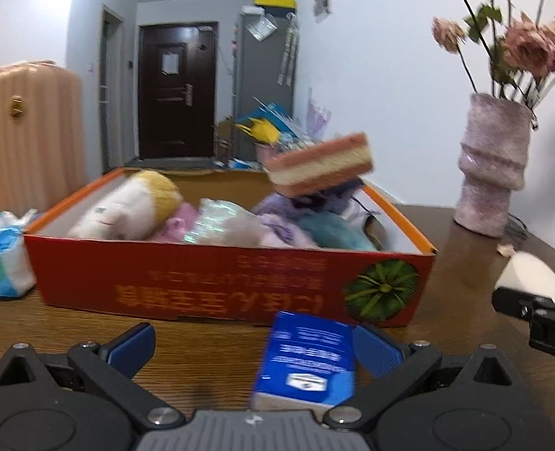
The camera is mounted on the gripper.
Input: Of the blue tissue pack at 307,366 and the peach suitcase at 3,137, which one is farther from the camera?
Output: The peach suitcase is further.
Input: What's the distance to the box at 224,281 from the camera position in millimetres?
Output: Roughly 207 mm.
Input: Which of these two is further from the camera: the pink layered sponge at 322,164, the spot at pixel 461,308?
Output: The more distant is the spot at pixel 461,308.
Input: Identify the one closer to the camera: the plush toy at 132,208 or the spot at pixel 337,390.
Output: It looks like the spot at pixel 337,390 is nearer.
